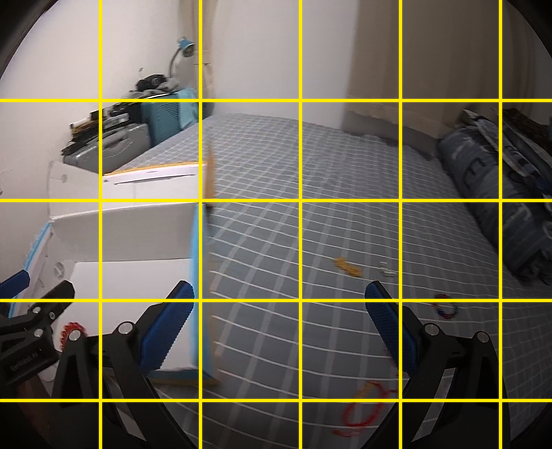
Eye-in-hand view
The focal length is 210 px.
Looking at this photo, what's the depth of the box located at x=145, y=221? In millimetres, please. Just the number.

287

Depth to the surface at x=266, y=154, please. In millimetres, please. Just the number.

831

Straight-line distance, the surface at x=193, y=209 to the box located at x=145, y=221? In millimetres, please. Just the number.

88

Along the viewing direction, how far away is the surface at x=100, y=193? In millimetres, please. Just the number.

424

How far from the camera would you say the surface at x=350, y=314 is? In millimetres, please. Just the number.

298

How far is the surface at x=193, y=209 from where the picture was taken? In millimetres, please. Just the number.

296

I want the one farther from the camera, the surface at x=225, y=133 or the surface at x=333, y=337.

surface at x=225, y=133

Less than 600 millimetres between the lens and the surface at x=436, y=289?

yes

